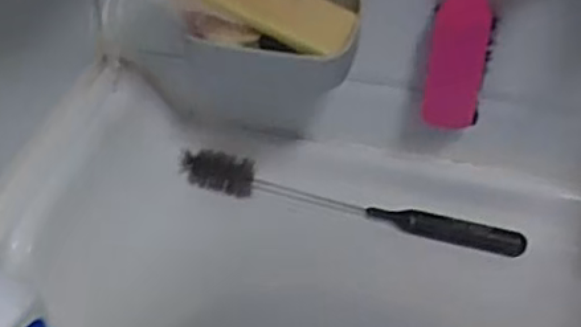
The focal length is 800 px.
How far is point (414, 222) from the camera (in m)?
0.665
